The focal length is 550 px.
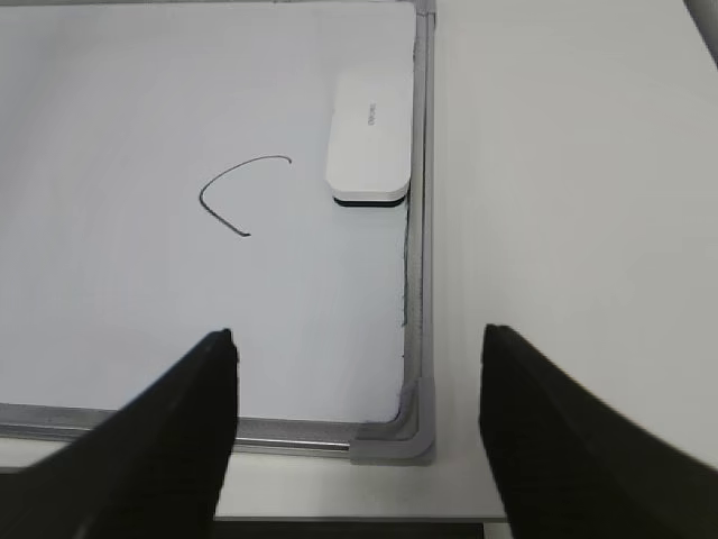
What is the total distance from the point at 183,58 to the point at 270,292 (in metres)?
0.278

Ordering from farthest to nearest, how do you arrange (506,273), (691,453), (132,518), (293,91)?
(293,91) → (506,273) → (691,453) → (132,518)

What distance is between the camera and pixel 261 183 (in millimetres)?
425

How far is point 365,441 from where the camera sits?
1.029 ft

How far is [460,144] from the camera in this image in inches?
17.78

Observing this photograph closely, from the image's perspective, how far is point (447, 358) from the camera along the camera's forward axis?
13.63 inches

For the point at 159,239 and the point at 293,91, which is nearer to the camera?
the point at 159,239

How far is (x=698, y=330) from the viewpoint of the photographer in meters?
0.350

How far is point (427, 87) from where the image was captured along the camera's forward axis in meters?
0.489

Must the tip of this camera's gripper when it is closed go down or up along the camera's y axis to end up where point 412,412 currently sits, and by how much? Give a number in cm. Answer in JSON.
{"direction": "down", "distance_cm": 7.0}

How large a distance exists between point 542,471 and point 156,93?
1.601ft

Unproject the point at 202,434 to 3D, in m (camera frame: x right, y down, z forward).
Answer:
(-0.027, 0.032, 0.095)

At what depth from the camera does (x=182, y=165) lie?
44.1 cm

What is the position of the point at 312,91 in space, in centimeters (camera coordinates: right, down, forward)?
(-4.3, -13.8, 48.4)

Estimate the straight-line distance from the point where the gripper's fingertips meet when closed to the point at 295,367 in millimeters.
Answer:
225

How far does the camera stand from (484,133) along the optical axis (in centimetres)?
45.8

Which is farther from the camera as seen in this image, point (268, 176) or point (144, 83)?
point (144, 83)

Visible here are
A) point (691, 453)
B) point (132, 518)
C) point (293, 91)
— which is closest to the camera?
point (132, 518)

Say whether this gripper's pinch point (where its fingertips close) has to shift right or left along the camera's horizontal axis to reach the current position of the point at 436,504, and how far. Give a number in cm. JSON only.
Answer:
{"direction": "right", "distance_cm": 4.2}

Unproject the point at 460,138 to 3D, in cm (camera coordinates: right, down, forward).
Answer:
(8.2, -9.1, 45.6)

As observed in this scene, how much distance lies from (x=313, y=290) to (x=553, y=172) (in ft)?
0.694

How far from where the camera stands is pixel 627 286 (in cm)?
37.1

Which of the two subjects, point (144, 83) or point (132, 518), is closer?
point (132, 518)

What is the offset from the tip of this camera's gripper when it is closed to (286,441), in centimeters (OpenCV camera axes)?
(-4.2, 8.5, 19.7)

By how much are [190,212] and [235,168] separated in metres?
0.051

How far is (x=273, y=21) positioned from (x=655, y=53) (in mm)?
362

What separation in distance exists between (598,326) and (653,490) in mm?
314
